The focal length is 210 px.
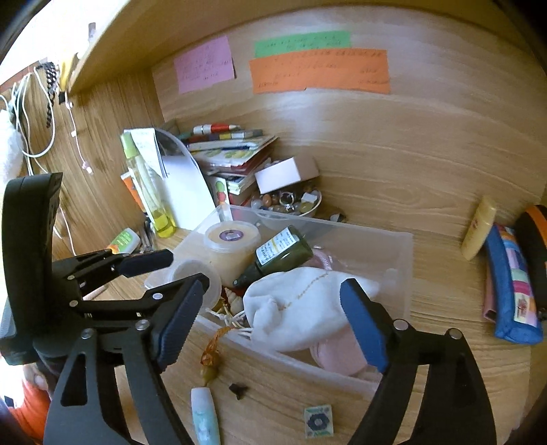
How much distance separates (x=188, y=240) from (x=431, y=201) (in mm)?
358

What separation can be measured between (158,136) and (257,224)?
177 millimetres

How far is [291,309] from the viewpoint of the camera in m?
0.142

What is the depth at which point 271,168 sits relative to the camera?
11.46 inches

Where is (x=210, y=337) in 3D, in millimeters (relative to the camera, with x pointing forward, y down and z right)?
(220, 130, -70)

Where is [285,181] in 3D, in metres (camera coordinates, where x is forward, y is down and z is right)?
(0.287, -0.063, 0.021)

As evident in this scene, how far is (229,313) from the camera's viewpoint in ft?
0.757

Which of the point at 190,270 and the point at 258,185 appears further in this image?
the point at 258,185

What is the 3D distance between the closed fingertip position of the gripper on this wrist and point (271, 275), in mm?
61

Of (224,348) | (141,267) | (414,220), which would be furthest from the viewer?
(414,220)

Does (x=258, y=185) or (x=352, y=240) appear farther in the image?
(x=258, y=185)

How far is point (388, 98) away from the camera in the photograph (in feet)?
0.682

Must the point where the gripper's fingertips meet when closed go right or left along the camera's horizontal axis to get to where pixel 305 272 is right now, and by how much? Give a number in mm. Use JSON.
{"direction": "right", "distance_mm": 30}

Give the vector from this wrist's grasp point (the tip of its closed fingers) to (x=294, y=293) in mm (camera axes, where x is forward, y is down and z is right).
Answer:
(36, 17, 19)

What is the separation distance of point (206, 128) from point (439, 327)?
18.08 inches

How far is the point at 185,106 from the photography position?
0.367 meters

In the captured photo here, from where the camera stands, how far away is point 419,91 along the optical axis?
0.580ft

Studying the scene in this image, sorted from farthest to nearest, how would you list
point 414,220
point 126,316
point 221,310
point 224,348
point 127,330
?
1. point 414,220
2. point 221,310
3. point 224,348
4. point 126,316
5. point 127,330

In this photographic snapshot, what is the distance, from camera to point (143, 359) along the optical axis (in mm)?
51

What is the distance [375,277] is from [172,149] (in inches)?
12.93

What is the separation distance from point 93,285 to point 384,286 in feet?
0.993

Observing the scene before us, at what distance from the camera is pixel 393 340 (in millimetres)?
63

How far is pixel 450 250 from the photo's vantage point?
0.804 ft

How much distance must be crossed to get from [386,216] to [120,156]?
526 millimetres

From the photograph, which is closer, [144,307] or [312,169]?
[144,307]

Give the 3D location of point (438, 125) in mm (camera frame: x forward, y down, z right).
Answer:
(189, -135, 224)

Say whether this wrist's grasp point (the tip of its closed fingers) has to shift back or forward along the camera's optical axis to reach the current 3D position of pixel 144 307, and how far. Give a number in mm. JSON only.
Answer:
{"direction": "back", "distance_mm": 28}
